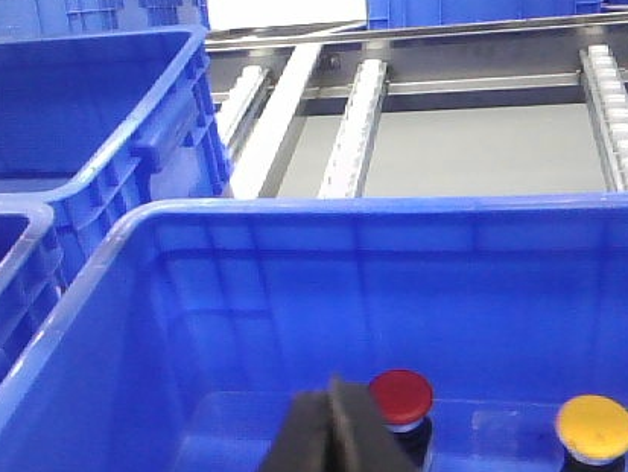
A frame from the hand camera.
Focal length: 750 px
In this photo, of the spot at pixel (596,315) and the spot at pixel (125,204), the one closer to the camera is the spot at pixel (596,315).
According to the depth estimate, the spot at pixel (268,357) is 52.0 cm from the camera.
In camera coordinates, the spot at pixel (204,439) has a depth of 51.5 cm.
